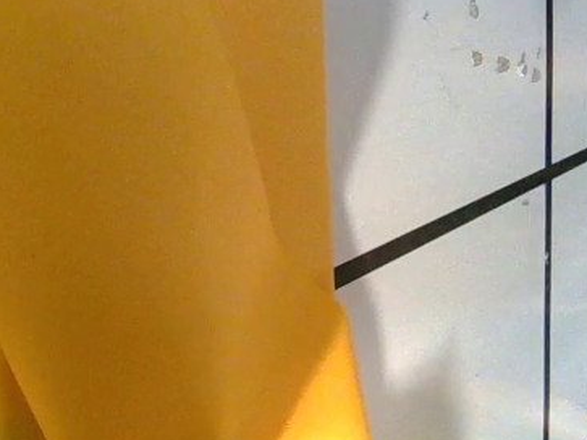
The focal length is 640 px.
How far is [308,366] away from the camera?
100 millimetres

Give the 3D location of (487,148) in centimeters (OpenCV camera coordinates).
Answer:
(4.2, -1.5, 14.7)

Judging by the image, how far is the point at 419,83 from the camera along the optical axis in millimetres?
124

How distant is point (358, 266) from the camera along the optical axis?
0.115m

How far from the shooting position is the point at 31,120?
63 mm

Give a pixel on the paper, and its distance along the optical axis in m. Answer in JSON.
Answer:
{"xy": [57, 157], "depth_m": 0.066}

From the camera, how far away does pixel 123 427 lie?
76mm

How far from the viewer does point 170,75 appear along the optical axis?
3.00 inches

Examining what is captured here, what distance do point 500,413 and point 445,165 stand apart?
2.80 inches

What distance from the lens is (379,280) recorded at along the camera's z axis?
12.0 cm

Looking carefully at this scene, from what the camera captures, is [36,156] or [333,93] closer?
[36,156]

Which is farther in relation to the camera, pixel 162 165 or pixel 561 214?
pixel 561 214

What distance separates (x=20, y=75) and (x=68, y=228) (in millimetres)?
17

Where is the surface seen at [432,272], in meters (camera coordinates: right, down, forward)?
(0.028, 0.011, 0.134)

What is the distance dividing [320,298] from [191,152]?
0.035 metres

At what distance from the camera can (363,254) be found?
4.55 inches

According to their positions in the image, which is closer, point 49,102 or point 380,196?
point 49,102
